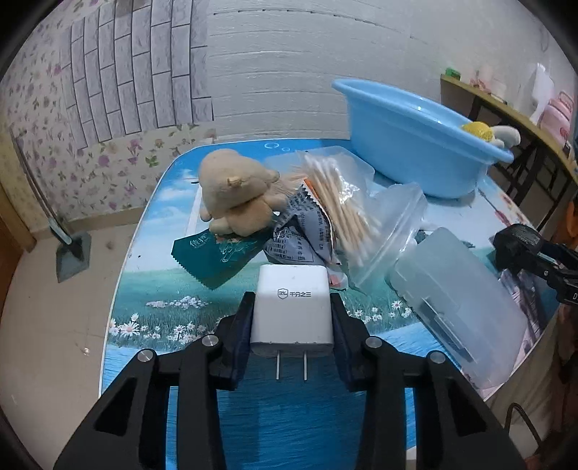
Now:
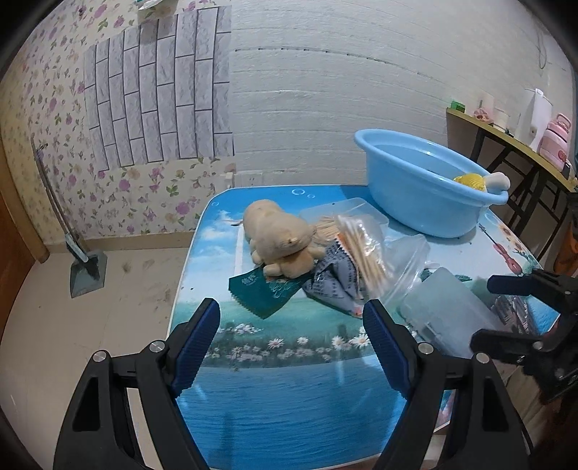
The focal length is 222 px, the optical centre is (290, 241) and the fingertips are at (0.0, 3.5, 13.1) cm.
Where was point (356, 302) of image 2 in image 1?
[330, 267]
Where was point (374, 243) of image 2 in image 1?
[353, 188]
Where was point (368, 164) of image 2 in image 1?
[348, 110]
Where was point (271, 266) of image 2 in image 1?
[218, 221]
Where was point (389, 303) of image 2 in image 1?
[375, 269]
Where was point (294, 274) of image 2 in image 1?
[245, 230]
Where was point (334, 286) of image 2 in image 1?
[299, 246]
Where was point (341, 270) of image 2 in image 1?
[308, 224]
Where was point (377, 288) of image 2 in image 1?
[358, 249]
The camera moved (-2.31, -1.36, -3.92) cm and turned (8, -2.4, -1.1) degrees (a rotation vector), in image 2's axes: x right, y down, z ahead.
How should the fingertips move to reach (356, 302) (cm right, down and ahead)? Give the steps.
Match in image 1: (330, 267)
Lens distortion: too large to triangulate
Depth by eye ≈ 16.4 cm
Right of the camera ≈ 5.2 cm
Down from the camera ≈ 4.7 cm
Offset = (right, down, depth) - fingertips = (5.2, 4.7, 16.4) - (0.0, 3.5, 13.1) = (5.2, 1.2, 3.3) cm
Would closing now pinch that exact spot? no
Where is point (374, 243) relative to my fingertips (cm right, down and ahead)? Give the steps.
Match in image 1: (353, 188)
Lens distortion: too large to triangulate
Depth by eye ≈ 16.2 cm
Right of the camera ≈ 6.5 cm
Down from the camera ≈ 0.1 cm
Offset = (right, down, depth) - fingertips = (6.5, 0.1, 16.2) - (0.0, 3.5, 13.1) = (6.5, -3.4, 3.1) cm
Would closing now pinch that exact spot? no
